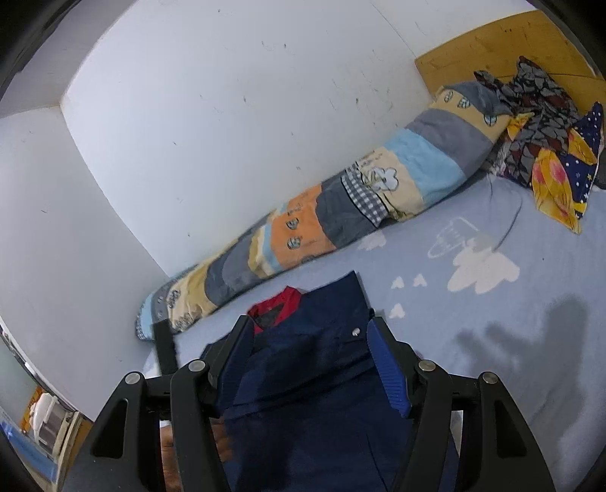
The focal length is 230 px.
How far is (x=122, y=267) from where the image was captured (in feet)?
3.357

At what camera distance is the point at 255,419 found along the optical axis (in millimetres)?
310

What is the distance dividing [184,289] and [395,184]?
2.615 ft

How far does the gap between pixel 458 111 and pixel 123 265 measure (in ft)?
5.240

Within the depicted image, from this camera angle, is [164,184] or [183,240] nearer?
[164,184]

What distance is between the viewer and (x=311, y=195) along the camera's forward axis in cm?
81.8

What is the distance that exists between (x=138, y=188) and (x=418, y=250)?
1364 millimetres

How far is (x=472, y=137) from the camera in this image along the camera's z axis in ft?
1.264

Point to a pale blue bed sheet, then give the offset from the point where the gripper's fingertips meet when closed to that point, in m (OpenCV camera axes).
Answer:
[492,303], offset (0.250, 0.022, 0.112)

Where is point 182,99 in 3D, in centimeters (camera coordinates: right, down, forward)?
(-60.2, -77.9, 82.1)

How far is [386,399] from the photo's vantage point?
22.8 centimetres

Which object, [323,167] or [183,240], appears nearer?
[323,167]

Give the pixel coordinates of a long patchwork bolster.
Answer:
(340, 211)

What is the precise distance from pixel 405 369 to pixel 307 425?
0.860 ft

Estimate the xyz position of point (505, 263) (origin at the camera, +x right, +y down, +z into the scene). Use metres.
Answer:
(0.305, 0.005, 0.264)

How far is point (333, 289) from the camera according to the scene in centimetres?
47.1

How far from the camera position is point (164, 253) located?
1.240m

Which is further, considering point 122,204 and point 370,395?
point 122,204

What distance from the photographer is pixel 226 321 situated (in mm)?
679

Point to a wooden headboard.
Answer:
[512,41]
